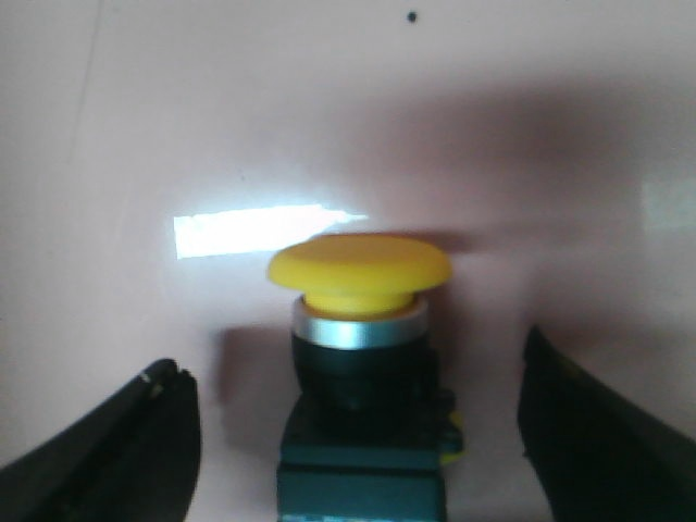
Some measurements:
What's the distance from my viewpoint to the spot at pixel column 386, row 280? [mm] 107 millimeters.
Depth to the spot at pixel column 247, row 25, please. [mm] 138 millimeters.
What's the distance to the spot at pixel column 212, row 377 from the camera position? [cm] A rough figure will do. 15 centimeters.
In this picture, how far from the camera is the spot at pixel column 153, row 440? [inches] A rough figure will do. 4 inches.
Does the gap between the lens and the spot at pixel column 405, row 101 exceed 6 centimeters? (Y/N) Y.
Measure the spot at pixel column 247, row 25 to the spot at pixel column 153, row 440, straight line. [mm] 101 millimeters.
